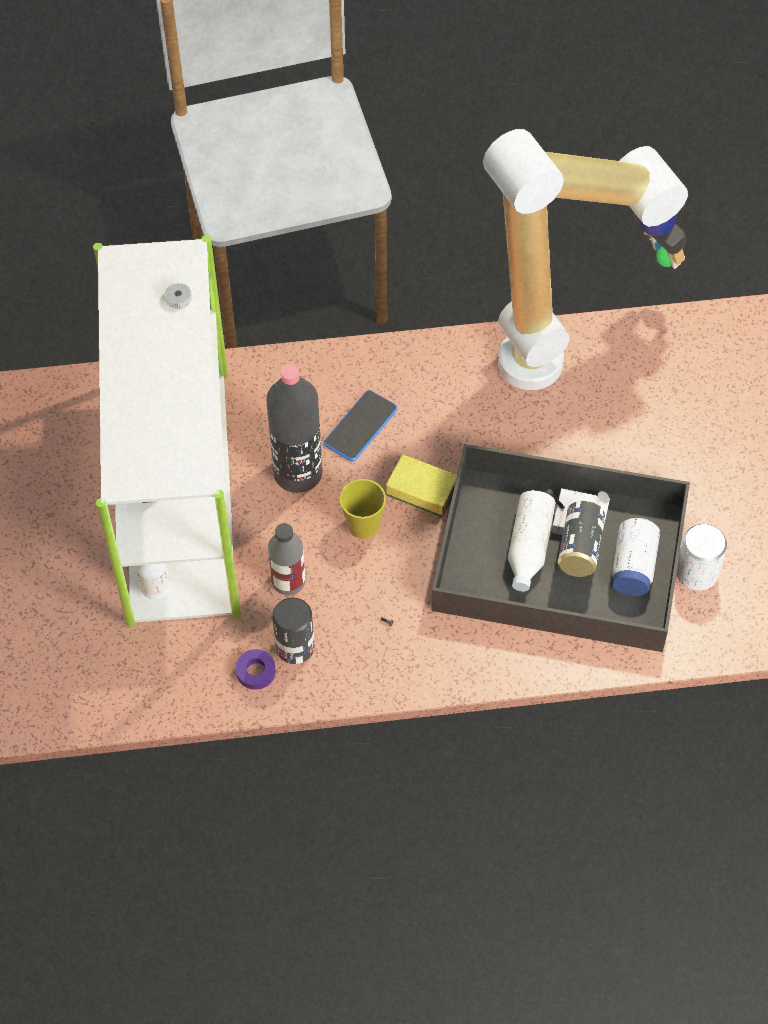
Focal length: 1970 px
(1) Estimate how far from the lens the can at pixel (581, 538) is. Roughly is fine. Tell me briefly.
Solution: Close to 11 ft.
(2) Has the phone at pixel (360, 425) got more than 5 ft of space between it and the camera? Answer yes or no.
Solution: Yes.
(3) From the camera's point of view, is the point at (490, 317) or the bottle at pixel (154, 580) farther away? Tell me briefly.
Solution: That's the point at (490, 317).
(4) I'd like the distance from the camera to the jar at pixel (635, 556). Roughly is fine. Tell me briefly.
Solution: About 11 ft from the camera.
